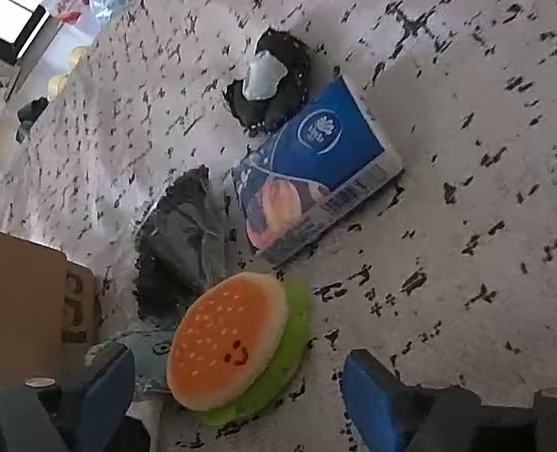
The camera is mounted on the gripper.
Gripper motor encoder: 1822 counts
Could you figure out which of the burger plush at (234,343) and the point at (123,228) is farther away? Use a full sentence.
Answer:
Given the burger plush at (234,343) and the point at (123,228), the farther one from the lens is the point at (123,228).
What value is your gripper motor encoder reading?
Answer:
My gripper motor encoder reads 1822 counts.
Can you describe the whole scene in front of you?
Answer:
I'm looking down at a pale surface covered in dark speckles, with my gripper's dark fingers at the bottom of the view. A burger-shaped object with a smiling face lies near them, and beyond it are a dark crumpled item, a blue box and a black item with a pale patch. Part of a brown cardboard box is at the left edge, and more items are in the top left corner.
Which object has the greater depth, the point at (12,269) or the point at (165,49)? Use a full sentence.
Answer:
In terms of distance to the camera, between the point at (12,269) and the point at (165,49) the larger belongs to the point at (165,49).
how about the point at (215,447), is it farther than 10 cm from the camera
(yes/no)
Answer:
yes
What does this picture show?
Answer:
It shows a burger-shaped object, a blue box and some dark crumpled items on a pale, dark-speckled surface, with gripper fingers at the bottom edge.
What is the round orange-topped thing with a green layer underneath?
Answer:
A burger-shaped object with a smiley face
